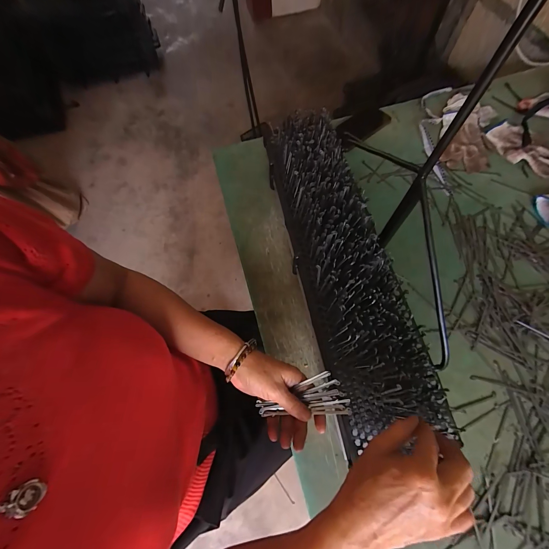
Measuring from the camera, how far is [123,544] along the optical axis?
0.19 meters

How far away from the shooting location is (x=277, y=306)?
1.570ft

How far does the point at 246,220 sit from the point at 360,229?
0.857ft

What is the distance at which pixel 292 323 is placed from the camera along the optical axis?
46.7 cm

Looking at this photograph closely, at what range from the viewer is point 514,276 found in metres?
0.49

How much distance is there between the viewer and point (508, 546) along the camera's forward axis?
341 mm

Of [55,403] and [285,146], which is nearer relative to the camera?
[55,403]

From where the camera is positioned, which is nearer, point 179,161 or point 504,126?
point 504,126

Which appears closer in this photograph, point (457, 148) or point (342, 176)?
point (342, 176)

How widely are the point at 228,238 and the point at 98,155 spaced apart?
38.42 inches

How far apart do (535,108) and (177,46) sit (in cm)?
248.7

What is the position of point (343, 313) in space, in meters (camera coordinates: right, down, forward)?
(0.096, 0.054, 0.352)

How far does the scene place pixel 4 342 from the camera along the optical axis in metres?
0.17

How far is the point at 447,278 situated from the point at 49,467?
59.2cm

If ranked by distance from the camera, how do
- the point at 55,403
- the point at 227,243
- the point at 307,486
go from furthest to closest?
the point at 227,243
the point at 307,486
the point at 55,403

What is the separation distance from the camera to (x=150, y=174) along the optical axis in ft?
4.79

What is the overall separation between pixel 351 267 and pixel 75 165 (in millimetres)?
2118

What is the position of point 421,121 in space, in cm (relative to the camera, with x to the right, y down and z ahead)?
(37.4, -38.9, 64.2)

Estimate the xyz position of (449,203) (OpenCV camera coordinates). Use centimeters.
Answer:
(38.7, -15.7, 56.1)

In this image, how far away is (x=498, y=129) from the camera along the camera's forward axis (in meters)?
0.62

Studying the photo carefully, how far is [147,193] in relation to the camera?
1.40 meters

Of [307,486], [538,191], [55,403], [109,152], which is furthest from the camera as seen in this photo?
[109,152]

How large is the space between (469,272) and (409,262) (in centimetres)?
10.5
